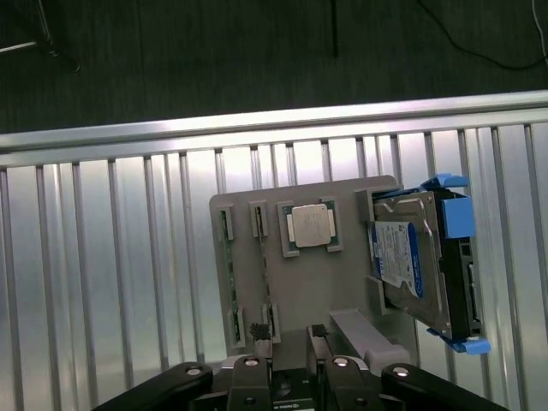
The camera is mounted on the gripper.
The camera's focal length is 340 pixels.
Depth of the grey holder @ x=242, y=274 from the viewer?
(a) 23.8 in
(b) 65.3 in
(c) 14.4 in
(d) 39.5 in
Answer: c
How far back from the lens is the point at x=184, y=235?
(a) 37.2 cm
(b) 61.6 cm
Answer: a
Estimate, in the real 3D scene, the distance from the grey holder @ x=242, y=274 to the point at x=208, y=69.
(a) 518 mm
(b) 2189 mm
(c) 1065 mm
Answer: c
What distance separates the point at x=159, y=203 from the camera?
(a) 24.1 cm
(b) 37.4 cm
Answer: b
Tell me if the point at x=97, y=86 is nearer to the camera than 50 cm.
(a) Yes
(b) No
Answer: b
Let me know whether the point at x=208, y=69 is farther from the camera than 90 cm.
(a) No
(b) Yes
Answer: b
